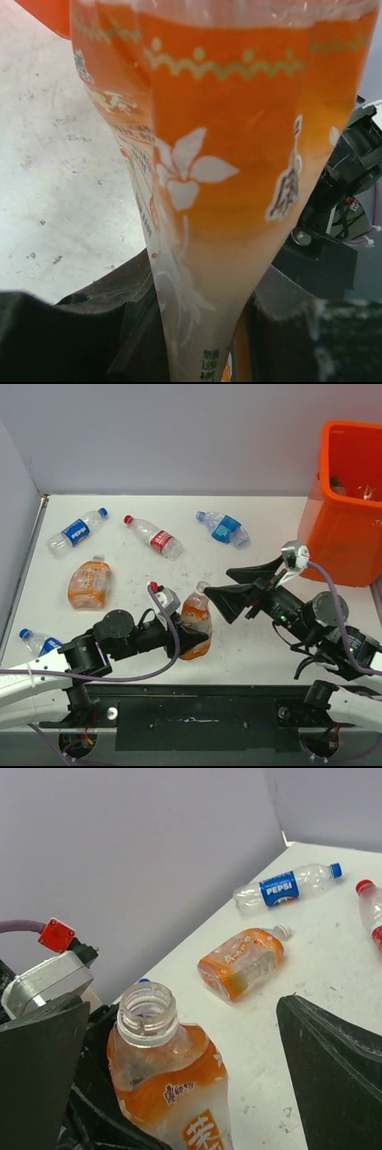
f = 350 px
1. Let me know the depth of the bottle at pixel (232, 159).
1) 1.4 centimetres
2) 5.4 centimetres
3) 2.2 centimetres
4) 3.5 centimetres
2)
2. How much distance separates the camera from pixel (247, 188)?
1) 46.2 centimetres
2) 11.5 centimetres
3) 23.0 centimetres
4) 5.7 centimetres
4)
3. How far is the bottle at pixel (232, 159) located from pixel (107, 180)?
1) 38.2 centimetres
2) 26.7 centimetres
1)
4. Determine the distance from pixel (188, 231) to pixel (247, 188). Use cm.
1.3 centimetres
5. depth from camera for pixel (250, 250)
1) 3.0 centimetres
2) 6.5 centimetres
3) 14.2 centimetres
2)
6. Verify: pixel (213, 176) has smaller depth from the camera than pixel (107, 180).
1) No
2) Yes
2)
